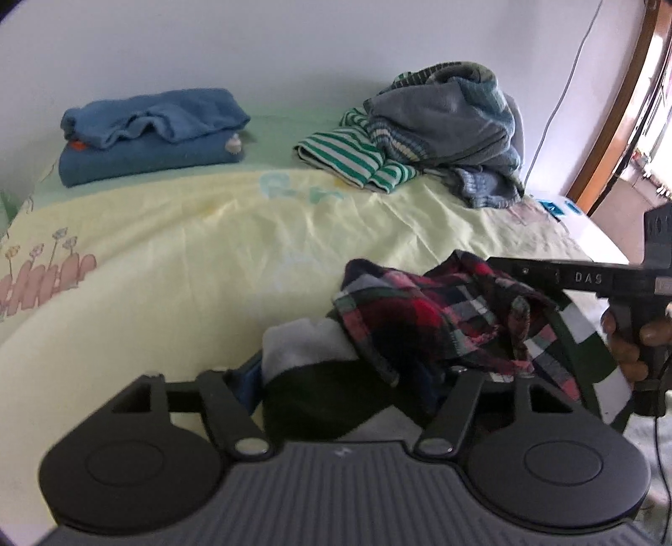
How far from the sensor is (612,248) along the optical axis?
889mm

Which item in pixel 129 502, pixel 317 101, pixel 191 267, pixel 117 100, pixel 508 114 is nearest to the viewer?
pixel 129 502

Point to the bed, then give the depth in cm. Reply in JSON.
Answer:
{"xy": [210, 235], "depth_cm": 24.5}

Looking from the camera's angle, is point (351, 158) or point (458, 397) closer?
point (458, 397)

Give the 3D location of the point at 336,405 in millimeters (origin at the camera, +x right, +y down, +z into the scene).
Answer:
(-4, 47, 112)

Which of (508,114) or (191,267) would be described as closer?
(191,267)

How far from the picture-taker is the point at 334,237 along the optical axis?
28.0 centimetres

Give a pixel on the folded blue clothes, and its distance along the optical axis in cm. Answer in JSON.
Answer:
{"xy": [145, 126], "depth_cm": 26.5}

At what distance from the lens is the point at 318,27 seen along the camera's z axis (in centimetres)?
39.9

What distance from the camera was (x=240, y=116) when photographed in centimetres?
33.6

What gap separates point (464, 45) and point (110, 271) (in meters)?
0.746

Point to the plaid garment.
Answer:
[425, 318]

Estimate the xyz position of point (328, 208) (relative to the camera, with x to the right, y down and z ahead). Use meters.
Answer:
(-0.018, -0.072, 0.310)

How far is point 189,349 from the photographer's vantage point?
172 mm

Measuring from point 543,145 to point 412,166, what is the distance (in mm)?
832

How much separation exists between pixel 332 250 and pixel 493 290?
0.136 metres

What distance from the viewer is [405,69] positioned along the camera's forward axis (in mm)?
519

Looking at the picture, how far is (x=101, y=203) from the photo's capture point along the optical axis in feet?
0.767

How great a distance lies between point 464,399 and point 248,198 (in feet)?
0.895

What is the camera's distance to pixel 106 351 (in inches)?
5.92
